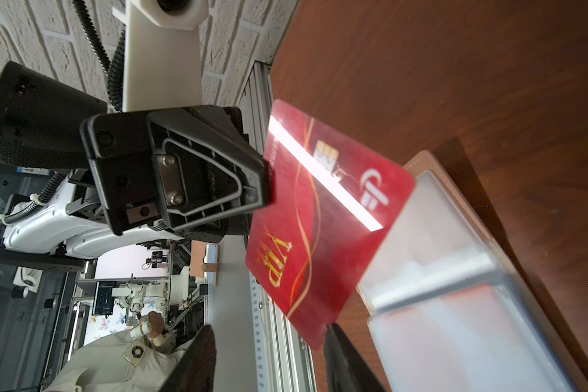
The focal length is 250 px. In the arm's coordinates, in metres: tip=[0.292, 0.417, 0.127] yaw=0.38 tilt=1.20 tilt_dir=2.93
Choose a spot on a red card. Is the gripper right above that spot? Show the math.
Red card: pixel (312, 230)
Spot straight below the gripper: (455, 302)
Gap right in the image ~ -0.004 m
Gap up in the image ~ 0.038 m
Image right, in the arm's axes = (cos(yaw), sin(yaw)) = (cos(0.38), sin(0.38)) = (0.929, 0.371)
Image up, in the arm's axes = (-sin(yaw), cos(yaw)) = (-0.371, 0.929)
Move = gap right * image right + gap up * image up = -0.004 * (0.929, 0.371) + 0.038 * (-0.371, 0.929) = (-0.018, 0.034) m
New position = tip + move = (0.292, 0.417) + (-0.018, 0.034) = (0.274, 0.451) m
Distance to move = sqrt((-0.018)**2 + 0.034**2) = 0.038 m
Lined up (within 0.02 m)? 0.038 >= 0.02, so no
